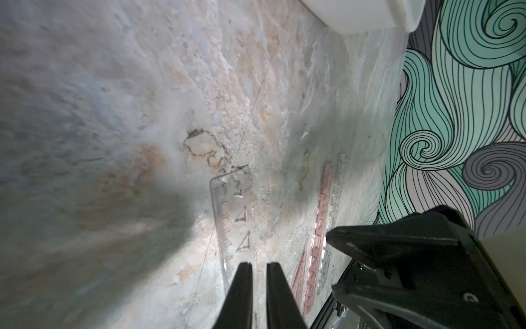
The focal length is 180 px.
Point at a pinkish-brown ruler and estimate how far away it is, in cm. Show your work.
Location: (327, 173)
Opposite edges: (307, 313), (329, 163)
Apparent span = sqrt((329 - 307)**2 + (313 - 163)**2) = 152 px
Physical span ~ 21.0 cm
Distance from the camera = focal length * physical span / apparent span = 180 * 21.0 / 152 = 24.9 cm
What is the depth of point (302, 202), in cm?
20.0
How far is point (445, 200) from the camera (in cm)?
56.8
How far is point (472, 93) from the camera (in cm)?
49.6
